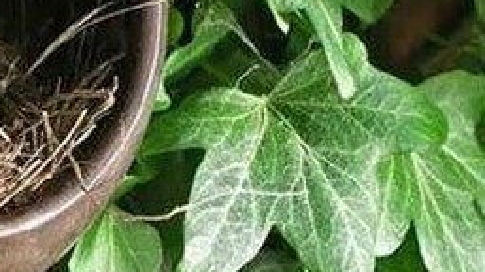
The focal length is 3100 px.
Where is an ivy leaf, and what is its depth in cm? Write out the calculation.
Location: (295, 172)
Edge pixels: (185, 221), (438, 112)
Size in pixels = √((438 − 185)² + (221 − 112)²) = 275 px
Real size ≈ 9.4 cm
Distance = focal length × real size / size in pixels = 3100 × 9.4 / 275 = 106.0 cm
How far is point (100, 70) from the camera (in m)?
0.976
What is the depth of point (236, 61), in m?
1.106
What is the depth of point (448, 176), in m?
1.120
